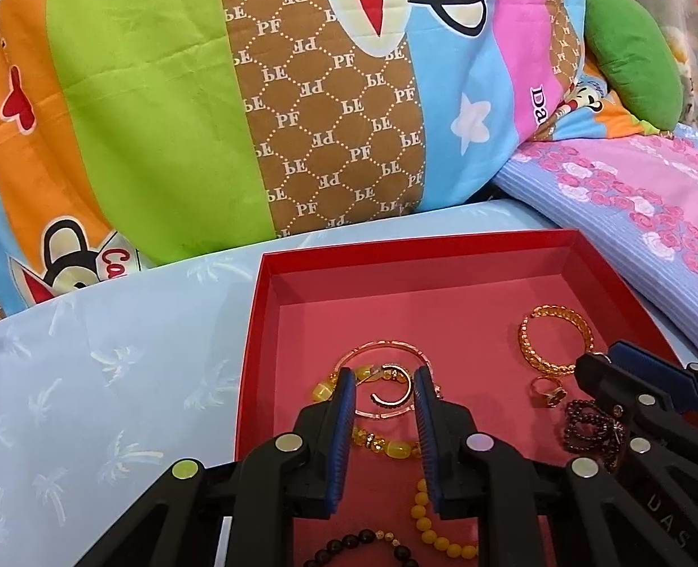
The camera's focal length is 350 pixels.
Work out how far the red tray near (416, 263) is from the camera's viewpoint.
24 centimetres

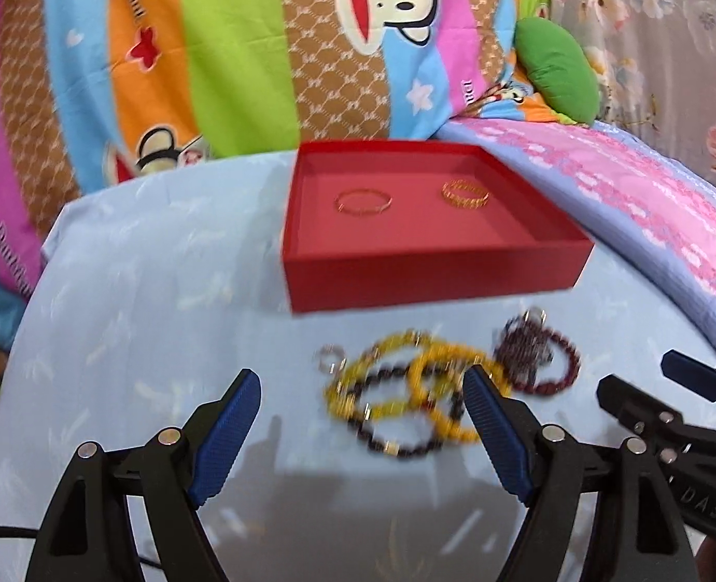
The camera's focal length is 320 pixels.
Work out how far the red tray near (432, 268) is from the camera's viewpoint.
20 centimetres

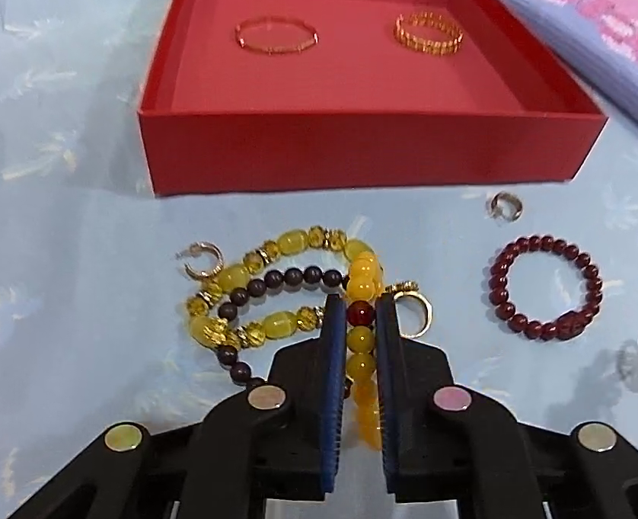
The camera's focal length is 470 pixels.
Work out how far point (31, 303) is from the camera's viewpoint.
18 centimetres

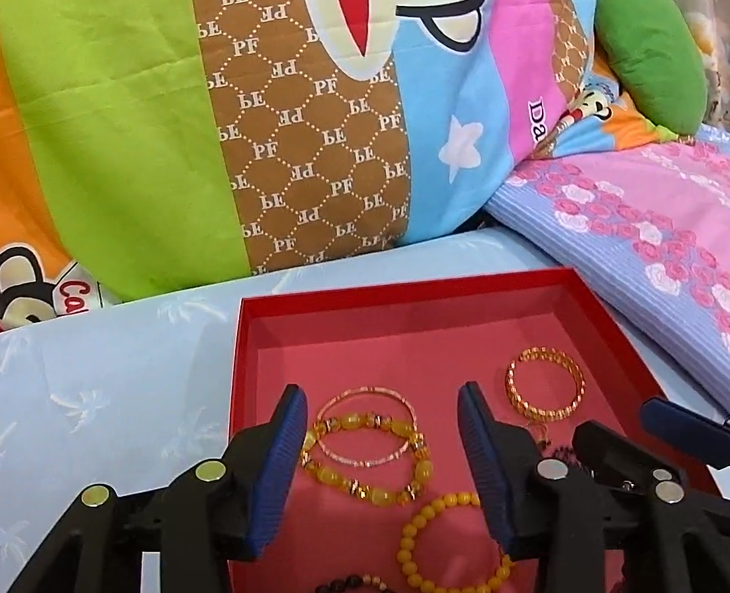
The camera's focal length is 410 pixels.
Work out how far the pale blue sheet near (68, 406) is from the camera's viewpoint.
24 centimetres

